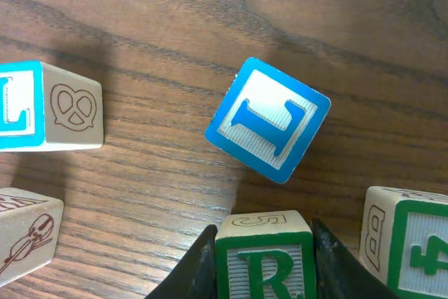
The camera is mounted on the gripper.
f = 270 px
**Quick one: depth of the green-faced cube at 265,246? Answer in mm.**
~80 mm

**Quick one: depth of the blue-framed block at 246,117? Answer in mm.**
~85 mm

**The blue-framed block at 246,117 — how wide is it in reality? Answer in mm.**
~30 mm

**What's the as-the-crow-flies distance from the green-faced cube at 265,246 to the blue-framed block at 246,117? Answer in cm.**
~4.0 cm

